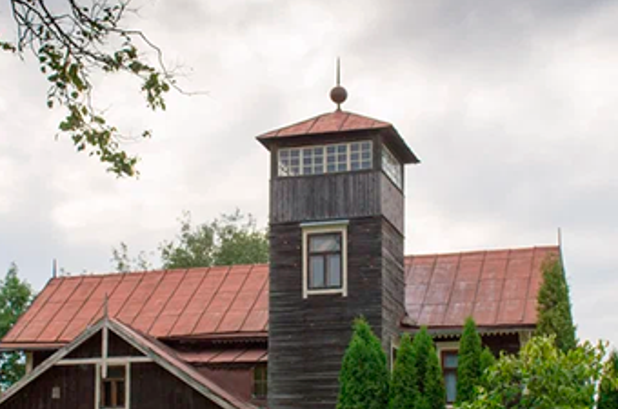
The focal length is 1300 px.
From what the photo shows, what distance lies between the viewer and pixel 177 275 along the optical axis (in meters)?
35.5

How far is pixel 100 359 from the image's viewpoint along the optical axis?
28.0 m

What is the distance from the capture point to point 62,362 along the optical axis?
2836 centimetres

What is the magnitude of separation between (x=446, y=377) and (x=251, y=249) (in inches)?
966

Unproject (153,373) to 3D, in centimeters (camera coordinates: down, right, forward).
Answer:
(369, -339, 2797)

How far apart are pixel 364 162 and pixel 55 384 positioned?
28.2 feet

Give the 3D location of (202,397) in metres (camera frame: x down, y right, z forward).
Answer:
(4.15, -2.29, 27.67)

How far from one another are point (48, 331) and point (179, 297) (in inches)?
141

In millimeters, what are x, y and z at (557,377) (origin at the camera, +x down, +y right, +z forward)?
(1539, 2199, 11624)

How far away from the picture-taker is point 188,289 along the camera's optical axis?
34.4 m

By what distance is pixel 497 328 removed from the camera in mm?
30474

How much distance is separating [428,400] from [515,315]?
610 centimetres

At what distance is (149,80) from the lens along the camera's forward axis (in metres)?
11.1

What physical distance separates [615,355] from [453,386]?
20.5 feet

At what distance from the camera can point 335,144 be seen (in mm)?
29994

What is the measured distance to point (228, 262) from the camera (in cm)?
5297

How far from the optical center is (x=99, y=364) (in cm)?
2799

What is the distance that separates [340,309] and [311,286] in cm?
87
